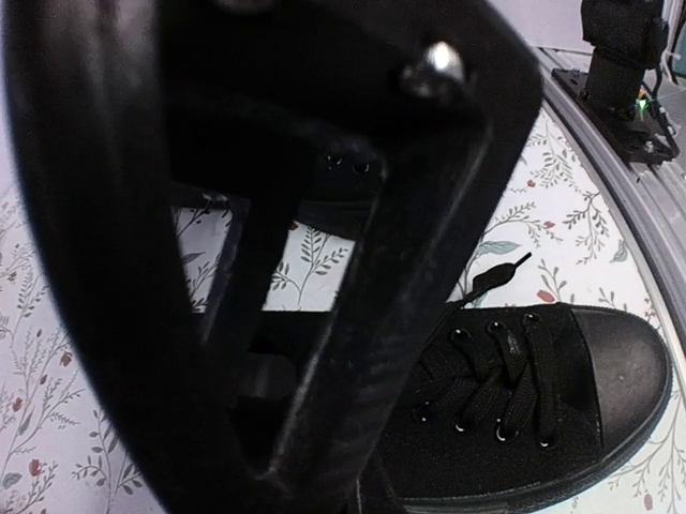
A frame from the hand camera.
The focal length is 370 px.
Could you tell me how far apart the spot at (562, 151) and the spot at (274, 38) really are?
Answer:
32.2 cm
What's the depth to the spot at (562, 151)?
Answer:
27.3 cm
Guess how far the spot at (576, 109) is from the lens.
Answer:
32.2 cm
